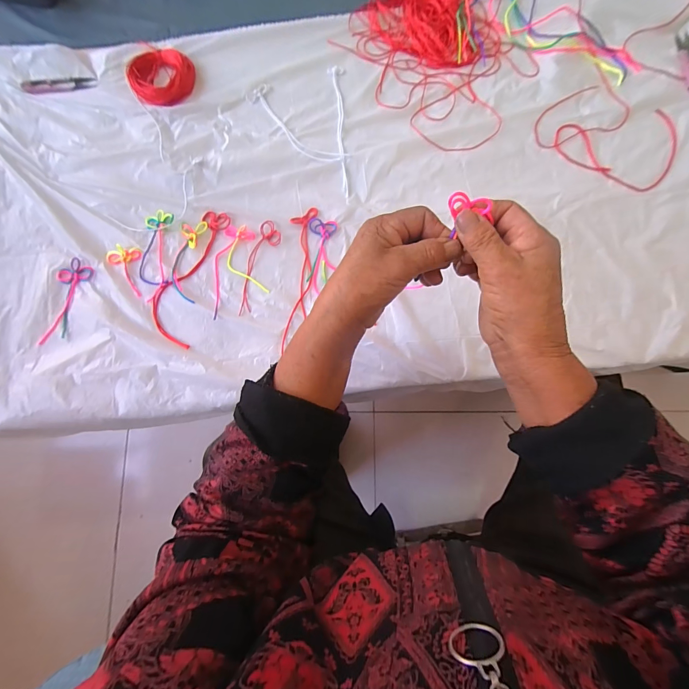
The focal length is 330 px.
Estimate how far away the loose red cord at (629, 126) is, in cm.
46.2
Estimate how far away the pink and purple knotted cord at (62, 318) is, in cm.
43.2
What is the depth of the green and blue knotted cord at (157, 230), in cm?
43.9
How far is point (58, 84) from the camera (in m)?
0.486
